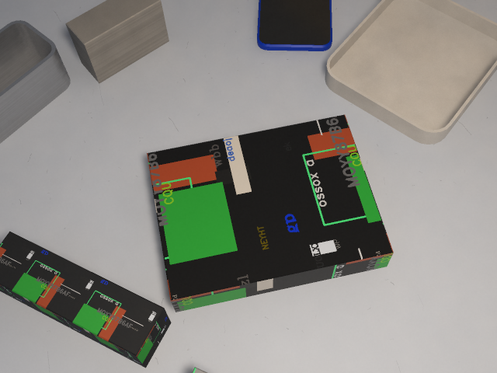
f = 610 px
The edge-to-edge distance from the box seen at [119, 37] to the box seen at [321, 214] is 0.109 metres.
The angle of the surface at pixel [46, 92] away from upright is 0°.
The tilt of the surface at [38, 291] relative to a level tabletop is 0°.
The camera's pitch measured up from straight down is 28°.
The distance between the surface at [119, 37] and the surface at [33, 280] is 0.227 metres.
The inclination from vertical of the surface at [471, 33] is 90°.
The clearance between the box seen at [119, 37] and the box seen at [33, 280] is 0.169 metres.
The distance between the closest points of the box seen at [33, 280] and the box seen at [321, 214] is 0.008 metres.
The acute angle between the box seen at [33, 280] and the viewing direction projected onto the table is 61°.
